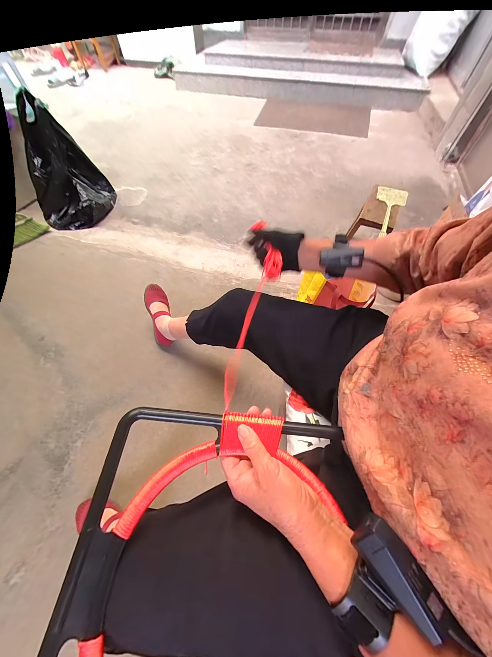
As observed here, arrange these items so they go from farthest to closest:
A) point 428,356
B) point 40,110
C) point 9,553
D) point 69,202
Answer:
1. point 69,202
2. point 40,110
3. point 9,553
4. point 428,356

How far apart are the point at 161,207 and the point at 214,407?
53.16 inches

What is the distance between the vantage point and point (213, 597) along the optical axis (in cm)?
22.8

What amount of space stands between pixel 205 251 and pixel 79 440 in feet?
3.301

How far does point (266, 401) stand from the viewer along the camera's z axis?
835mm

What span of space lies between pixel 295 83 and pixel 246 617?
2891 millimetres

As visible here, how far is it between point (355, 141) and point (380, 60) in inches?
15.11

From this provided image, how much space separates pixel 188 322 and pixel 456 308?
63.2 centimetres

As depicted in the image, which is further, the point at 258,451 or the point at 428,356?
the point at 258,451

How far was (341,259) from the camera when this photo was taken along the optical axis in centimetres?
38.8

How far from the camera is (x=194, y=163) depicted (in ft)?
5.857

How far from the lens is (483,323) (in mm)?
173

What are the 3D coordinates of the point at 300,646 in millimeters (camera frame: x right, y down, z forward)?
(52, 306, 218)

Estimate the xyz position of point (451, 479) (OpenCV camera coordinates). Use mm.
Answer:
(152, 112, 167)

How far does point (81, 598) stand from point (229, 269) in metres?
1.130

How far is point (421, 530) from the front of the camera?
174 mm

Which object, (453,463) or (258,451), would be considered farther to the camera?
(258,451)

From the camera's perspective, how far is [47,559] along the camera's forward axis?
0.599 metres

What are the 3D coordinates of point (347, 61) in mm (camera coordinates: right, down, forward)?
(599, -1572, 1336)

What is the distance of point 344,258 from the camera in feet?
1.266

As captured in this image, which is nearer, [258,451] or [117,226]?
[258,451]

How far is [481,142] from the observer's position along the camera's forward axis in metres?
1.434

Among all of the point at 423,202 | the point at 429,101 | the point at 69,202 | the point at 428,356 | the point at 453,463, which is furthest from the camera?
the point at 429,101
